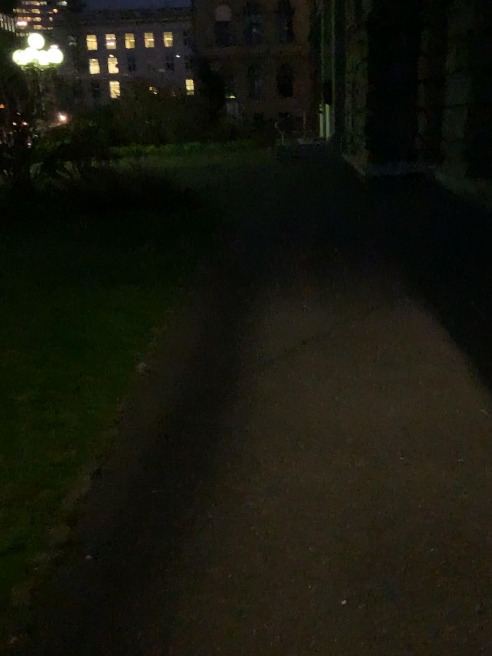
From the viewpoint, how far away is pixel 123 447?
2.99 m

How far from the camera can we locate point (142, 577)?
84.9 inches

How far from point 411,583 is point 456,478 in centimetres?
65

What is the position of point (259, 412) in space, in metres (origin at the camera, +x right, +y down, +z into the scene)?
(0.07, 0.41, 3.24)

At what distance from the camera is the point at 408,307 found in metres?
4.71

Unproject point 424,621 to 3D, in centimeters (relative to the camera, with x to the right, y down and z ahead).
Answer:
(50, 83, 189)

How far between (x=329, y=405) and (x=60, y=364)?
1.64 metres

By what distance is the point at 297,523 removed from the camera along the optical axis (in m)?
2.37

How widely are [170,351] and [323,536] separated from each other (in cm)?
202

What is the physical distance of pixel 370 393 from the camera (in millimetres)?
3361

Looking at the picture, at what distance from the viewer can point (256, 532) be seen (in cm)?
233

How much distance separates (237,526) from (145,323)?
2.48 metres

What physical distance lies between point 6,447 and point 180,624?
141 centimetres

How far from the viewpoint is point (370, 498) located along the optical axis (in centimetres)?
249

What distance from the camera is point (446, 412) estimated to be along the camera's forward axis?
311cm

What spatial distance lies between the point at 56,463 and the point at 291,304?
8.04 ft

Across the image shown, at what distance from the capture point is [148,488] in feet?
8.73

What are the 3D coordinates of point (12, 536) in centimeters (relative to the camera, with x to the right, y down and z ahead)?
(-82, 73, 238)
